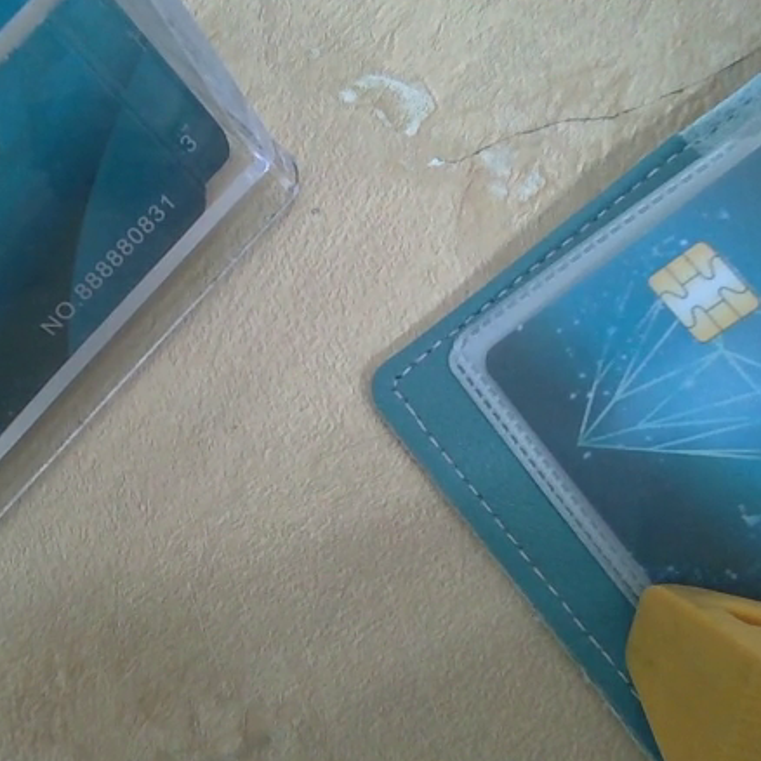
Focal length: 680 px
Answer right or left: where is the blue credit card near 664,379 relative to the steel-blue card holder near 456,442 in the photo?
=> right
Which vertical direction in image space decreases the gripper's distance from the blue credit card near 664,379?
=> up
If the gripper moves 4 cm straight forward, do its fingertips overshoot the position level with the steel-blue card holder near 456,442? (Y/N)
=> Y
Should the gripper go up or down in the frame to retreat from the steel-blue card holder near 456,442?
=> down
